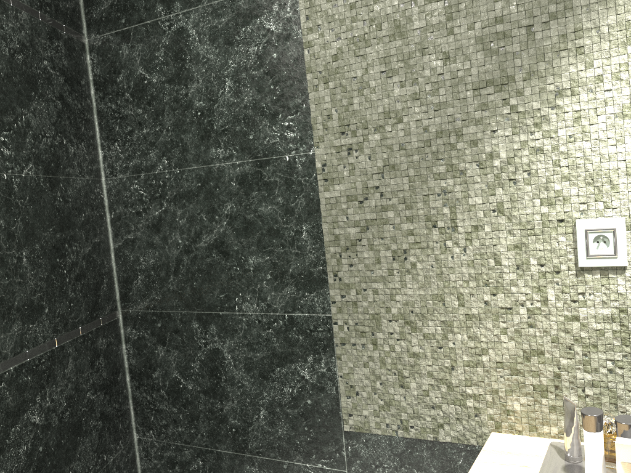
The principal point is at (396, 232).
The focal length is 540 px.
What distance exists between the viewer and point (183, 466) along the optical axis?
2195 millimetres

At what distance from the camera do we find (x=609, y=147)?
1.41 metres

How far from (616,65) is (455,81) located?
433 millimetres

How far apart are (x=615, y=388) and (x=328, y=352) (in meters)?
0.91

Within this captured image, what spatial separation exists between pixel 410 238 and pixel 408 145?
0.94ft

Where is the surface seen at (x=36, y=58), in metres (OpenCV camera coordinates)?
(-1.23, -0.60, 1.84)

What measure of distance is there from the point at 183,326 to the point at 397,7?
4.70ft

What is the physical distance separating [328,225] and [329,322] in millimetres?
333

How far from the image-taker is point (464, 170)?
5.16 feet

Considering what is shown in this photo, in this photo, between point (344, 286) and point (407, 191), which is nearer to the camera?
point (407, 191)

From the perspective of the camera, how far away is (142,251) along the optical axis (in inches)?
85.3

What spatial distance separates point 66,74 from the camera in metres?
2.02

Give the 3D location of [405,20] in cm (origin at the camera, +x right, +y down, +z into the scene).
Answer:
(3, -63, 160)

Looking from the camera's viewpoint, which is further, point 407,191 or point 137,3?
point 137,3

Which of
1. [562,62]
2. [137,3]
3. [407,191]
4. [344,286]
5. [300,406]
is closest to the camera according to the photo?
[562,62]

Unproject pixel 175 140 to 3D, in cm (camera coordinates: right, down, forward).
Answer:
(-83, -35, 203)

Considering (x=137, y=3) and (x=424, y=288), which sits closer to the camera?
(x=424, y=288)

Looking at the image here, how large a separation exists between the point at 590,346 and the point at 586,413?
0.23m

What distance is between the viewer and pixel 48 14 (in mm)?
1938

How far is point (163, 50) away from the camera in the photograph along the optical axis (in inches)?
79.2

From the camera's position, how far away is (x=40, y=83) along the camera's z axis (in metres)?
1.85

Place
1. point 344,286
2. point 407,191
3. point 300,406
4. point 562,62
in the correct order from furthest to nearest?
point 300,406 → point 344,286 → point 407,191 → point 562,62

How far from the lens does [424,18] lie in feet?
5.17
